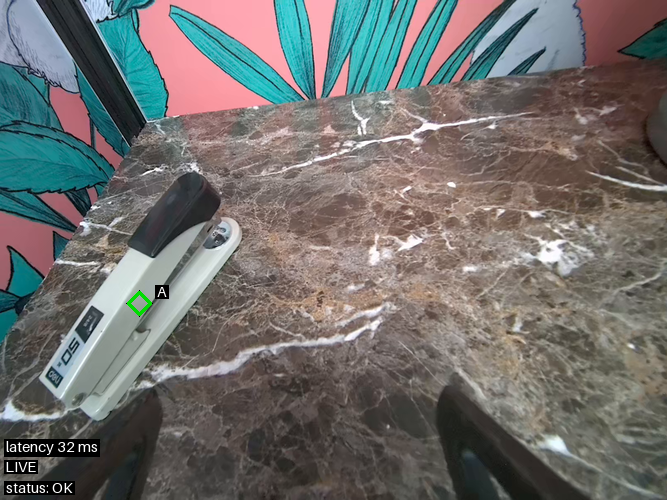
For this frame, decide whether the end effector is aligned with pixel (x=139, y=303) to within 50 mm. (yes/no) no
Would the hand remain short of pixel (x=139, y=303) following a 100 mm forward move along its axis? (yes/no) no
